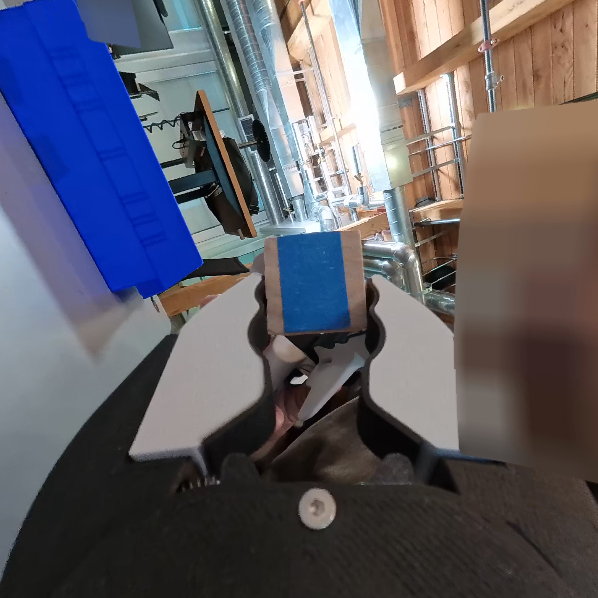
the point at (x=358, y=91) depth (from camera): 2632 millimetres
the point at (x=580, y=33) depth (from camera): 1796 millimetres
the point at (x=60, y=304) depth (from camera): 231 millimetres
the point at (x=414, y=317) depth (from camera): 97 millimetres
